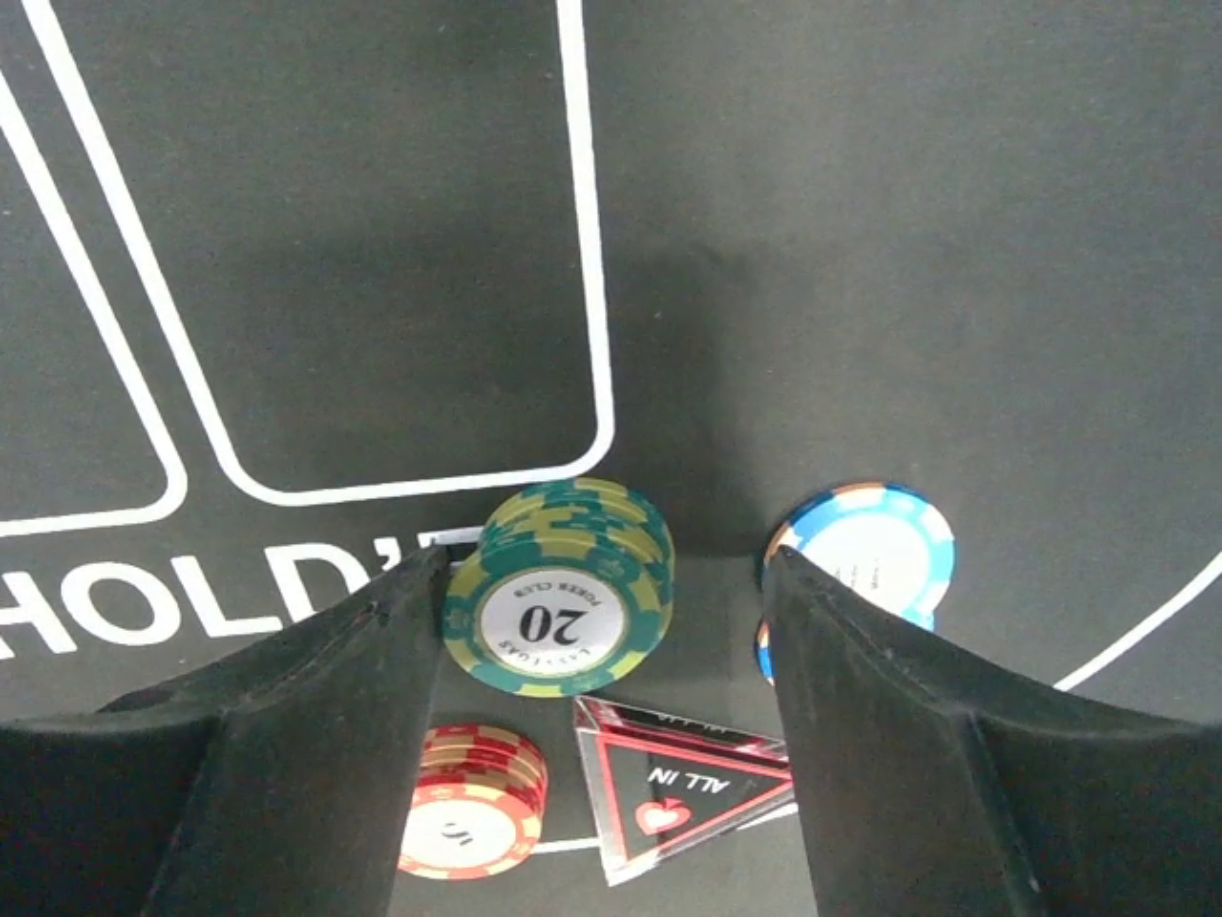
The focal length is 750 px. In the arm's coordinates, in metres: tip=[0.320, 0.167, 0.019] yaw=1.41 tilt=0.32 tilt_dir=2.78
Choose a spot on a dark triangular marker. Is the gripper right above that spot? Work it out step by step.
Dark triangular marker: pixel (673, 782)
Going straight down, the gripper lands at: (604, 565)
Error right in the picture: about 0.017 m
Error up in the picture: about -0.070 m
Picture right, in the arm's axes = (cos(yaw), sin(yaw)) = (cos(1.41), sin(1.41)) = (0.160, 0.987)
Picture up, in the arm's axes = (-sin(yaw), cos(yaw)) = (-0.987, 0.160)
Move = error right * picture right + error up * picture up = 0.017 * (0.160, 0.987) + (-0.070) * (-0.987, 0.160) = (0.072, 0.006) m
Goal = tip + move = (0.320, 0.167) + (0.072, 0.006) = (0.392, 0.173) m
Distance to move = sqrt(0.072^2 + 0.006^2) = 0.072 m
Lined up (within 0.02 m)? 0.072 >= 0.02, so no
